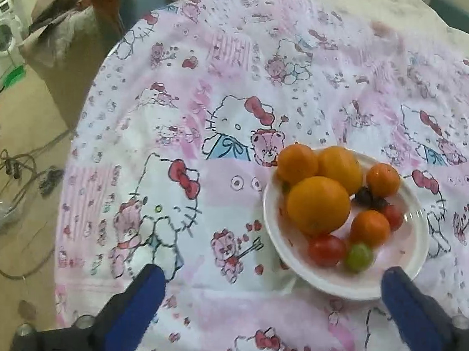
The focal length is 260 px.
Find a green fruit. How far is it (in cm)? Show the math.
Pixel: (359, 257)
Endpoints: (352, 271), (366, 245)
Apparent size = sqrt((366 - 352)^2 + (271 - 245)^2) = 30 px
Physical size: about 2.9 cm
Distance from the camera = focal length * physical size / apparent size = 260 * 2.9 / 30 = 25.1 cm
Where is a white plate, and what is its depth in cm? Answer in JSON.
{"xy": [406, 249], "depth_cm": 26.4}
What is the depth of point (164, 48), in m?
0.367
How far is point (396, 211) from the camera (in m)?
0.280
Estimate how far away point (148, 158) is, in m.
0.262
